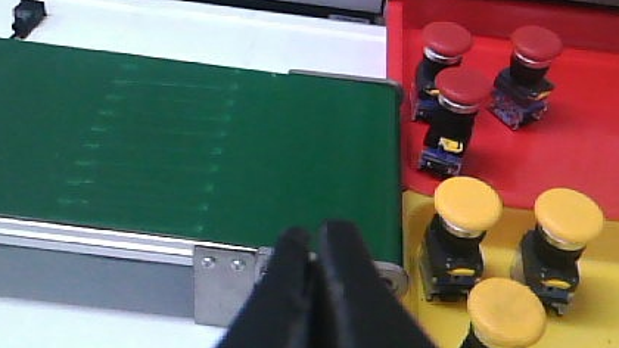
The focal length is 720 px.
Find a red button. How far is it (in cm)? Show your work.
Pixel: (444, 37)
Edges: (421, 35), (472, 43)
Size in the image = sqrt((472 - 421)**2 + (43 - 35)**2) = 52 px
True size ~ 3.7 cm
Distance = focal length * true size / size in the image = 720 * 3.7 / 52 = 51.2 cm
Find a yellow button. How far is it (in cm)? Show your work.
Pixel: (507, 313)
Edges: (469, 314), (544, 314)
Size in the image = 544 - 469 = 75 px
True size ~ 3.6 cm
Distance = focal length * true size / size in the image = 720 * 3.6 / 75 = 34.6 cm
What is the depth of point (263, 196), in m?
0.41
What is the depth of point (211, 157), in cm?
43.0
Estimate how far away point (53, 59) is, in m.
0.48
